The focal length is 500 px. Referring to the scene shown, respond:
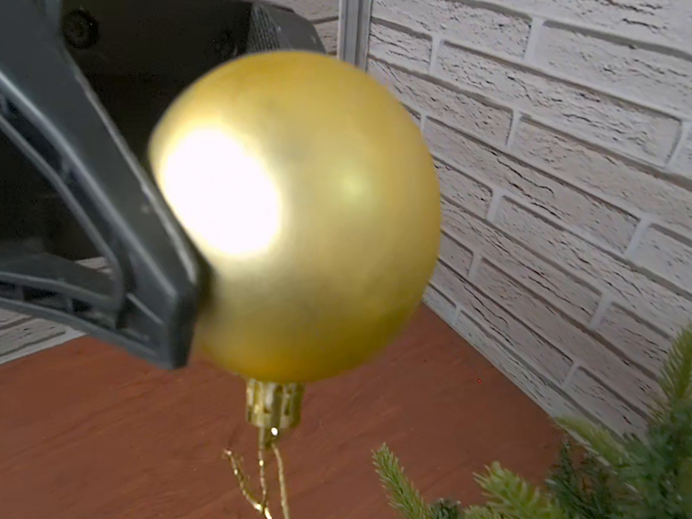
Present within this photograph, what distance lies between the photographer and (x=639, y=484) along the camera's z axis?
6.98 inches

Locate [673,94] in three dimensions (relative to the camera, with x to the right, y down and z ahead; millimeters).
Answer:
(283, -132, 487)

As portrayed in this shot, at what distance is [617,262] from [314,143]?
562mm

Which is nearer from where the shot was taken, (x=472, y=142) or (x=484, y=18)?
(x=484, y=18)

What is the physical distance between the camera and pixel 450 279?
2.571ft

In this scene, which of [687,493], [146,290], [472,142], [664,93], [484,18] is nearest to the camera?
[146,290]

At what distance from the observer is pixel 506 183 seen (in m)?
0.66

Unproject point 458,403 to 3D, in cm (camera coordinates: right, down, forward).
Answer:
(13.9, 17.3, 63.8)

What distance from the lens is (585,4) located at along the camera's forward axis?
0.53 meters

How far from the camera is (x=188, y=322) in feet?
0.25

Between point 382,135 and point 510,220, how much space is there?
619 millimetres

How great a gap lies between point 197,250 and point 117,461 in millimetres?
574

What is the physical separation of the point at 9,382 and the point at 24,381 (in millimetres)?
21

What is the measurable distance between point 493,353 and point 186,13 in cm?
68.1

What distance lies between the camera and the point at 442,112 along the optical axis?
0.73 metres

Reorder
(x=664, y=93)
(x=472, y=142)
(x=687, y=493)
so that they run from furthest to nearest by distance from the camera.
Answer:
(x=472, y=142), (x=664, y=93), (x=687, y=493)

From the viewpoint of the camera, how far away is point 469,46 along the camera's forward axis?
66.3 cm

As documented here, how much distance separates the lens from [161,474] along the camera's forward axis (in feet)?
1.76

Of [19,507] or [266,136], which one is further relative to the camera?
[19,507]

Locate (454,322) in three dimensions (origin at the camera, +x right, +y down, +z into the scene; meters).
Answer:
(0.163, 0.095, 0.793)

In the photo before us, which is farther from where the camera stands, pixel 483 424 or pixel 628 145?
pixel 483 424

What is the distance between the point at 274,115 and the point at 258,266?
2.2 cm

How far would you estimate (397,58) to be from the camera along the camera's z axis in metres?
0.78
